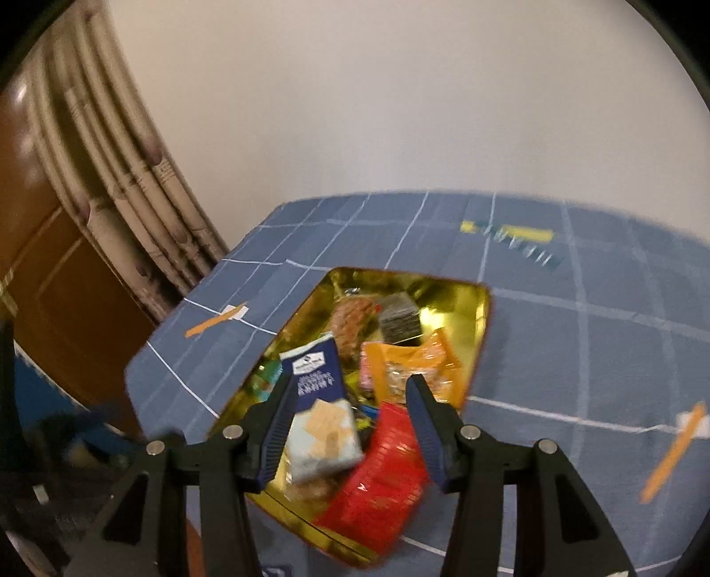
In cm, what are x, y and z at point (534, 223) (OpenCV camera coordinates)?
(27.0, -12.2, 32.0)

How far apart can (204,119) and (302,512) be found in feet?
2.967

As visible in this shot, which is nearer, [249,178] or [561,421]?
[561,421]

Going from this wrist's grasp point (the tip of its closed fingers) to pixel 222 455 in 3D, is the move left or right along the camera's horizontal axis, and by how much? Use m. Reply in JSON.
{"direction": "left", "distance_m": 0.037}

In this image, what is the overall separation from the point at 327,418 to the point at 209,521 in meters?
0.149

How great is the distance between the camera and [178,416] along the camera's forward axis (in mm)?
288

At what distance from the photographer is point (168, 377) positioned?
35.0 cm

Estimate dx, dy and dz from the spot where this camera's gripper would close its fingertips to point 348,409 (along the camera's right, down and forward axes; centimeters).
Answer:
(-0.2, 3.7, 5.7)

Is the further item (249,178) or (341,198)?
(249,178)

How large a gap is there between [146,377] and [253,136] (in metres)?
0.599

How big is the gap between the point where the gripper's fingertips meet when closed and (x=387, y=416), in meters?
0.074

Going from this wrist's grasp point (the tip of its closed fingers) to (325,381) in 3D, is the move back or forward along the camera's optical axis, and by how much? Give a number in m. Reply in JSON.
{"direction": "forward", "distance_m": 0.078}

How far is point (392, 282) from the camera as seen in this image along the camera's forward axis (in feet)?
0.901

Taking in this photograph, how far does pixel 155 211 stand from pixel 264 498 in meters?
1.043

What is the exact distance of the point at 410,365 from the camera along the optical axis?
20.2cm

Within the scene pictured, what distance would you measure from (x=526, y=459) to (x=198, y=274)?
118.0cm

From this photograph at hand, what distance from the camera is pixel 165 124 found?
64.4 cm

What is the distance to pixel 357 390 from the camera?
230 mm

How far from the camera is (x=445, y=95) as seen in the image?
31.8 cm

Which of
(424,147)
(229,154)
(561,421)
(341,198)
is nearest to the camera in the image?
(561,421)

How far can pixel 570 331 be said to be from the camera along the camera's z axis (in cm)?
20.0

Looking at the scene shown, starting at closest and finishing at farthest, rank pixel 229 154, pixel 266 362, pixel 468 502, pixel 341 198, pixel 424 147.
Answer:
pixel 468 502 → pixel 266 362 → pixel 424 147 → pixel 341 198 → pixel 229 154

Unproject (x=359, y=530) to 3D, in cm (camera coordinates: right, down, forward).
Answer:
(0.6, 15.0, 13.7)

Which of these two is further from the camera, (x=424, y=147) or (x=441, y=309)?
(x=424, y=147)

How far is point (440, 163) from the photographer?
41.8 centimetres

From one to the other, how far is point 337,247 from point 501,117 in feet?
1.146

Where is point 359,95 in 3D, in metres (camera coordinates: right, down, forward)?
(0.018, -0.381, 0.383)
